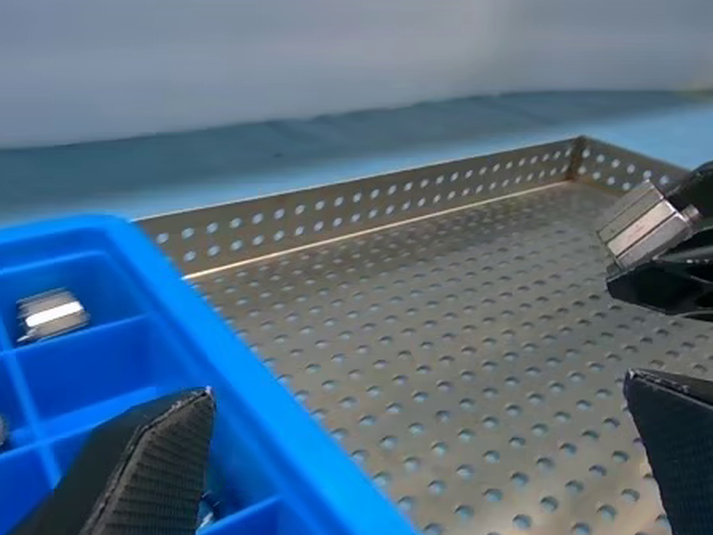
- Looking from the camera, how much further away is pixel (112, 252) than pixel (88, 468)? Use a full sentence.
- The depth of pixel (112, 252) minus the depth of pixel (88, 468) comes out to 0.212 meters.
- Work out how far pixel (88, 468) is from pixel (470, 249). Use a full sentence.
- Pixel (88, 468) and pixel (470, 249) are 0.371 meters apart.
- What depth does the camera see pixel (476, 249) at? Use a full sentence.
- The photo places pixel (476, 249) at a depth of 0.425 meters.
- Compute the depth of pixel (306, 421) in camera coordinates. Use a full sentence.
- The estimated depth of pixel (306, 421) from the camera is 0.178 meters.
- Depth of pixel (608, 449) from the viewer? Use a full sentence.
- From the lens, pixel (608, 449) is about 0.255 meters away.
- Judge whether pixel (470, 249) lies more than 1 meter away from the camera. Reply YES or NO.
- NO
